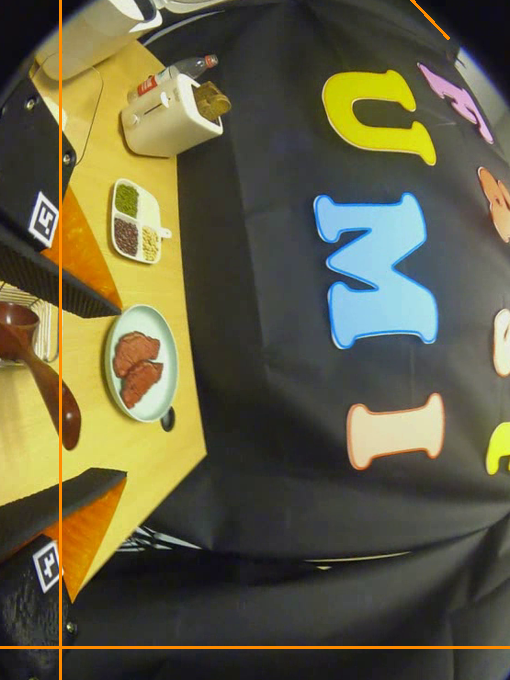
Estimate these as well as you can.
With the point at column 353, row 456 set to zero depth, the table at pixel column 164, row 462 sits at -5 in.
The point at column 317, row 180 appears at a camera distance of 24 in.
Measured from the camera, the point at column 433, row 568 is 19 in away.
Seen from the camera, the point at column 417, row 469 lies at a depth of 23 in.
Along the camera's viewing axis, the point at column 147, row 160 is 21 in out.
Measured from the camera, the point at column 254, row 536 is 26 in away.
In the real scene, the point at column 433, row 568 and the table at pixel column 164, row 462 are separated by 34 in, point to point.
